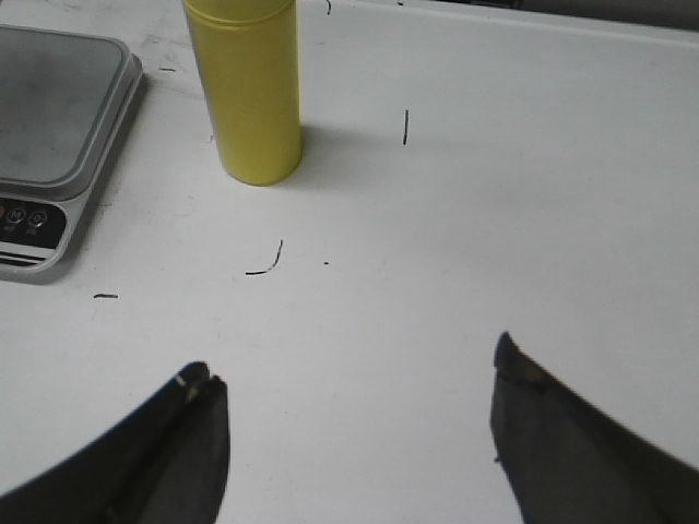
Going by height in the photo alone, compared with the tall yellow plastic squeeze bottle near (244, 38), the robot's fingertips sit lower.
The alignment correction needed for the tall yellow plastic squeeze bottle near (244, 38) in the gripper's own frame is 6 cm left and 7 cm up.
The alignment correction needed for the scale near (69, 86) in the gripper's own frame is 21 cm left and 4 cm up.
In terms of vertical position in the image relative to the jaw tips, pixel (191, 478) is further down.
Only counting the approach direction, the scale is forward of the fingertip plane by 32 cm.
